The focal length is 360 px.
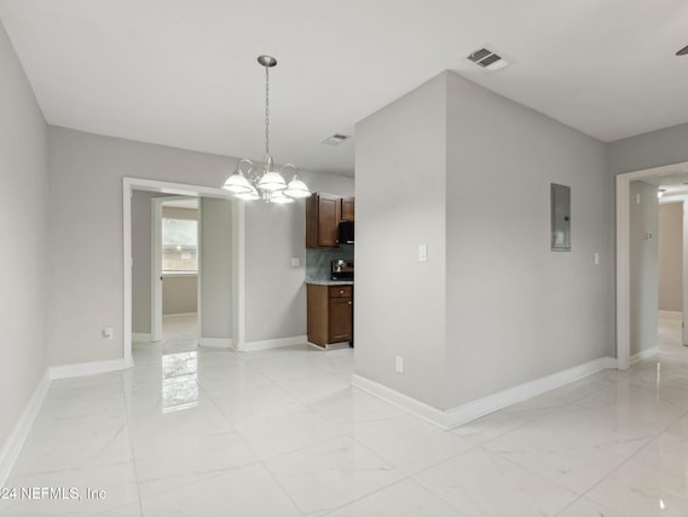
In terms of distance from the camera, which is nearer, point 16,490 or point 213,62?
point 16,490

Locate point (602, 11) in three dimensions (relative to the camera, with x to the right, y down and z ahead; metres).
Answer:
(1.47, -1.40, 1.99)

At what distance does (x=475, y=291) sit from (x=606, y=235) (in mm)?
2467

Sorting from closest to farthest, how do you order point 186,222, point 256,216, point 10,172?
point 10,172, point 256,216, point 186,222

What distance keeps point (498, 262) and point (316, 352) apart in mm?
2872

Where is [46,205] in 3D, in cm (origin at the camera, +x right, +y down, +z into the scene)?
(-301, -54, 380)

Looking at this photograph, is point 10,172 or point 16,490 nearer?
point 16,490

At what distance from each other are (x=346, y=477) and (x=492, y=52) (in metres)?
2.84

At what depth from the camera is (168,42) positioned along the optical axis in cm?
242

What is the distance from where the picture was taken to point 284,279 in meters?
5.42

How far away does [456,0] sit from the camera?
77.2 inches

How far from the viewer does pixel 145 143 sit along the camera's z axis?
443 cm

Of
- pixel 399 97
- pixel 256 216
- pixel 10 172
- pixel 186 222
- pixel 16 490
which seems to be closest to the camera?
pixel 16 490

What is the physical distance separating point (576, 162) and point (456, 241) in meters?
2.12

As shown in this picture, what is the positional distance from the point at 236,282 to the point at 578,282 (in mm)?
4216

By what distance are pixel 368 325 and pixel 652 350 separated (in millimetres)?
4047

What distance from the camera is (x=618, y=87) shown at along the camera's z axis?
2.86m

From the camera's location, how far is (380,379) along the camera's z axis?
324 centimetres

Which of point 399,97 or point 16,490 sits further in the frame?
point 399,97

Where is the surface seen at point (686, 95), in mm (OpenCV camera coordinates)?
(2931, -1394, 2959)

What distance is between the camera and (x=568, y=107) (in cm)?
323

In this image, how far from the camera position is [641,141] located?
12.8ft

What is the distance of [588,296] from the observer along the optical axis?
12.5 ft
